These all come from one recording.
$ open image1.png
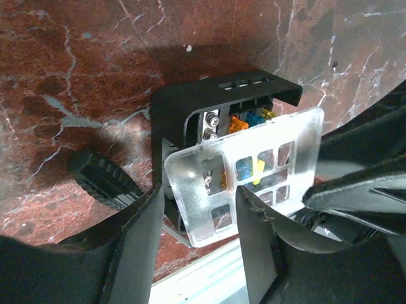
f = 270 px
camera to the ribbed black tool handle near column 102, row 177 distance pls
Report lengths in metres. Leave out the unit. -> 0.131
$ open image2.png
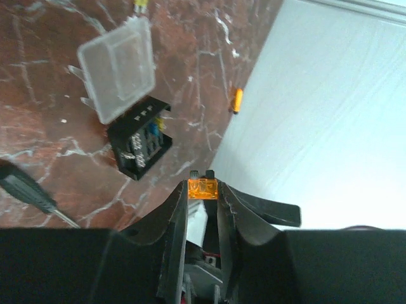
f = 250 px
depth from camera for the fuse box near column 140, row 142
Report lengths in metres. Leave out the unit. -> 0.322
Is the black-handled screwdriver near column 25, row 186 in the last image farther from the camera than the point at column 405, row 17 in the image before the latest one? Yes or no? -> No.
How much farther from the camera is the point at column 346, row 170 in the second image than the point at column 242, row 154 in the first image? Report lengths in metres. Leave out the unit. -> 0.570
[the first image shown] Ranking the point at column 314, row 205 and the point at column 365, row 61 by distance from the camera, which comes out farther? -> point at column 365, row 61
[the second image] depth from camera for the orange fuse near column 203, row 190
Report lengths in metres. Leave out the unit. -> 0.135
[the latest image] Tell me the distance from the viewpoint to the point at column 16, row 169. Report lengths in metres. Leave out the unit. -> 0.203
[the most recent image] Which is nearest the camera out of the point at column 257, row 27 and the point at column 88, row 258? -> point at column 88, row 258
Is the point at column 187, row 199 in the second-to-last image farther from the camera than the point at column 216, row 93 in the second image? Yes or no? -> No.
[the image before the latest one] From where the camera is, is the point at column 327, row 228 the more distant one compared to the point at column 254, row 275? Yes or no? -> Yes.
